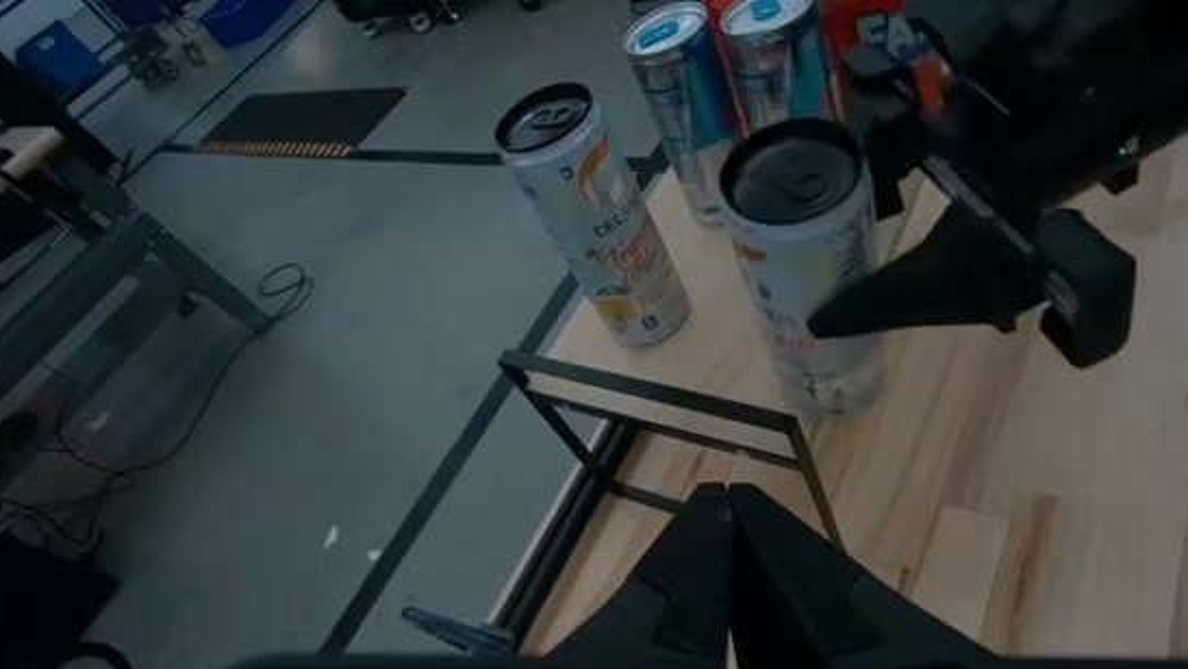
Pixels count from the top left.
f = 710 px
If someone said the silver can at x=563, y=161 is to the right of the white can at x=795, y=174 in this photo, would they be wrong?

yes

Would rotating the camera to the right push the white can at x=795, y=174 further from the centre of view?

no

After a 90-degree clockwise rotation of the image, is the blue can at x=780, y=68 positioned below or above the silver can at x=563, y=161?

below

